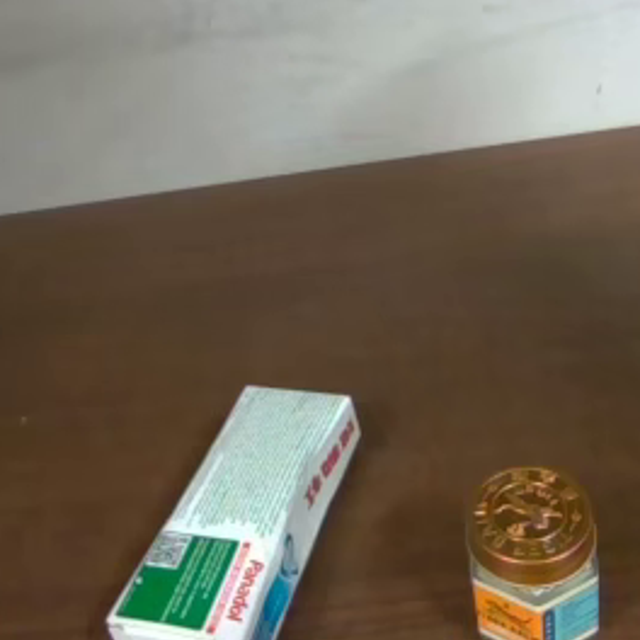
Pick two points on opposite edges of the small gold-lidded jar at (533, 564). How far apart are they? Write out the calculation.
Actual size ≈ 3.7 cm
Edges: (472, 567), (595, 561)
Size in the image = sqrt((595 - 472)^2 + (567 - 561)^2) = 123 px
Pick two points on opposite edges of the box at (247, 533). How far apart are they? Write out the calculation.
Actual size ≈ 5.1 cm
Edges: (179, 505), (306, 558)
Size in the image = sqrt((306 - 179)^2 + (558 - 505)^2) = 138 px
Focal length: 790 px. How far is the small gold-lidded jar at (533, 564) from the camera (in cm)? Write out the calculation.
Distance from the camera = focal length * actual size / size in the image = 790 * 3.7 / 123 = 23.8 cm
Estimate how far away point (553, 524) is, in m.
0.236
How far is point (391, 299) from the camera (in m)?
0.451
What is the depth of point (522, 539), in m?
0.235
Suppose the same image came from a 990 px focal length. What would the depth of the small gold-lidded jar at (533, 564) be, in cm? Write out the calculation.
Distance from the camera = focal length * actual size / size in the image = 990 * 3.7 / 123 = 29.8 cm
